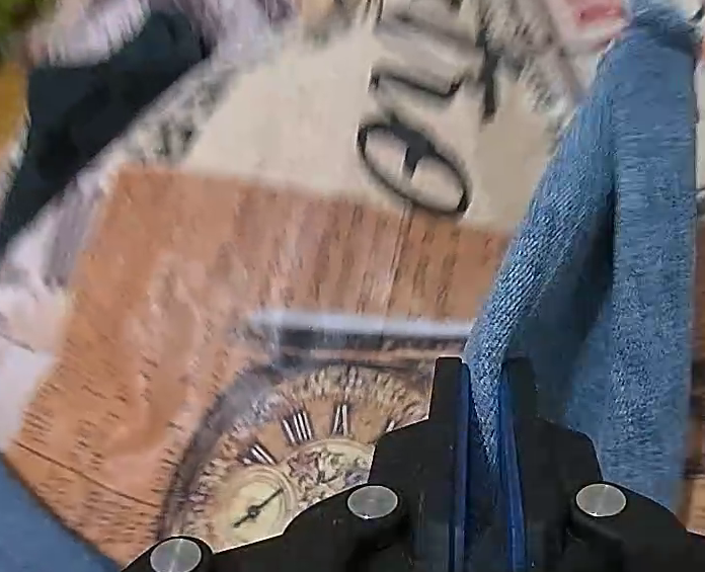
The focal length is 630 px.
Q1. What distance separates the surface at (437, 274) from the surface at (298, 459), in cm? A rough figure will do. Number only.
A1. 10

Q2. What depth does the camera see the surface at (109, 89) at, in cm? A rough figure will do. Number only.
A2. 51

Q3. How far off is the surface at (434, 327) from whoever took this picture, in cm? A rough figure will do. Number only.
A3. 27

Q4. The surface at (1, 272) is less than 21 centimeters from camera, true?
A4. Nope

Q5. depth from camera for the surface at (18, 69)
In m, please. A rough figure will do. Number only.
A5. 0.81

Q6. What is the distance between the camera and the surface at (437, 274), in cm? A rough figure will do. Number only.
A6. 28

